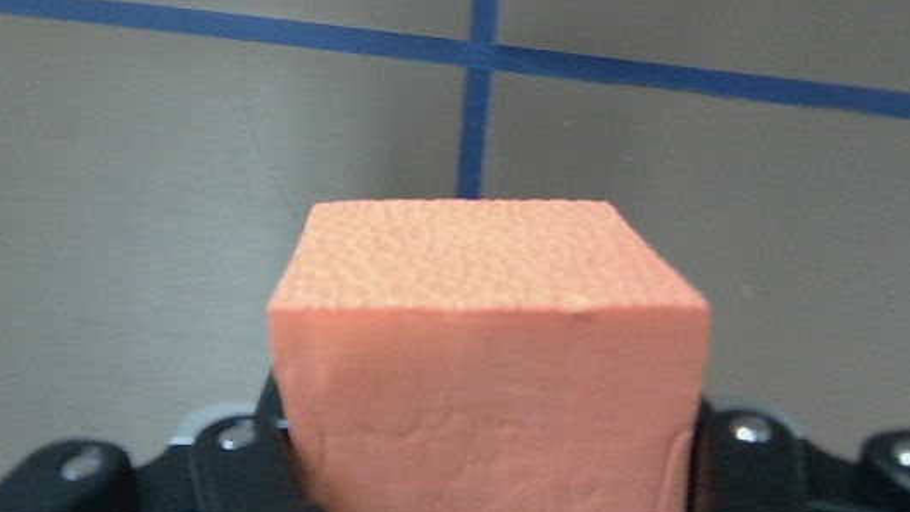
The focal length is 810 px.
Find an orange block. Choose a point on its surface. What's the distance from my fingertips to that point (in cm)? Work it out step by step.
Where the fingertips would meet: pixel (470, 356), depth ≈ 15.9 cm
Orange block: pixel (492, 361), depth ≈ 10.6 cm
Ahead = object depth − fingertip depth = 10.6 − 15.9 = -5.3 cm
Right of the fingertips ≈ -0.1 cm
Down from the fingertips ≈ -1.2 cm
Total distance = √(ahead² + right² + down²) = √((-5.3)² + (-0.1)² + (-1.2)²) = 5.4 cm
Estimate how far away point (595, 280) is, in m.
0.114
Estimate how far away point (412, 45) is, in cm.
29.6
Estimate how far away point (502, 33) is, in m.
0.294
